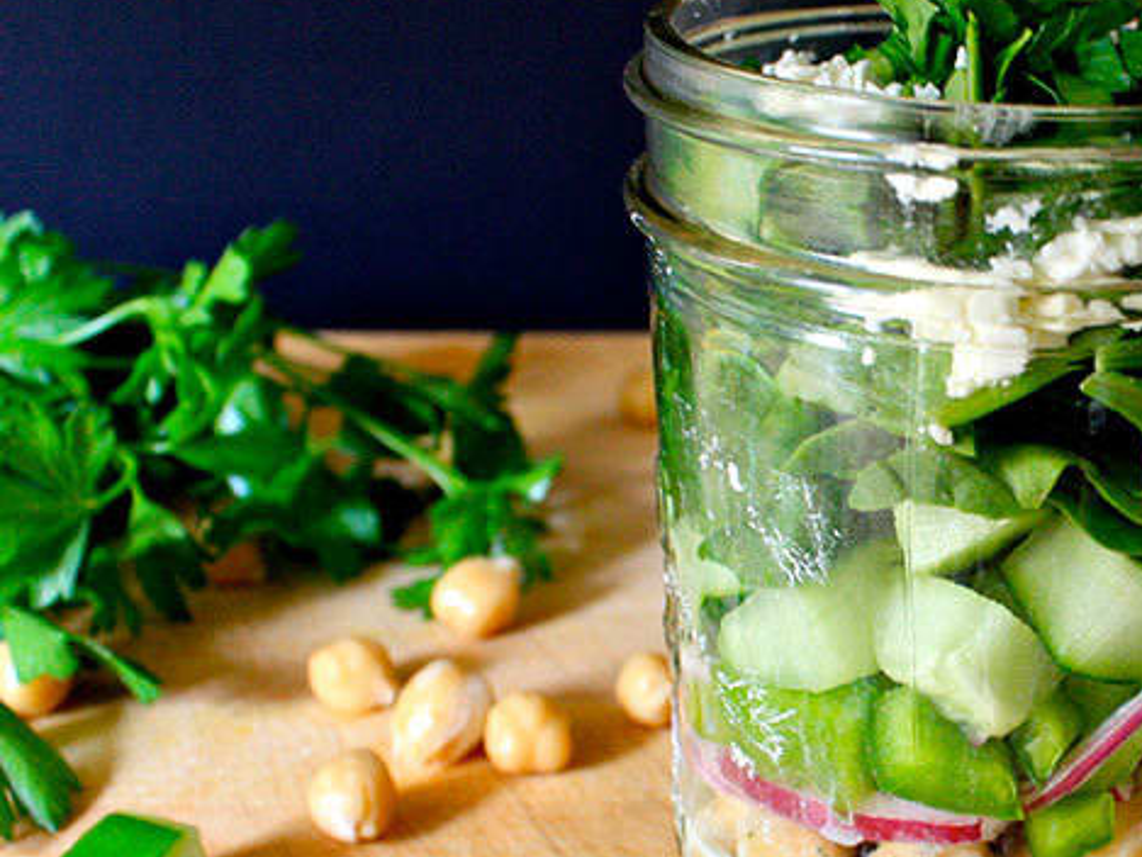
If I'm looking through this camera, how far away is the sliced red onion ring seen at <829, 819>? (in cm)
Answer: 32.1
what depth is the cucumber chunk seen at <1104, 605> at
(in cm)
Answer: 29.6
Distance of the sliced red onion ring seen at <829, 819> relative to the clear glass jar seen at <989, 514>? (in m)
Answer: 0.047
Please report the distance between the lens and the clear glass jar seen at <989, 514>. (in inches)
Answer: 11.7
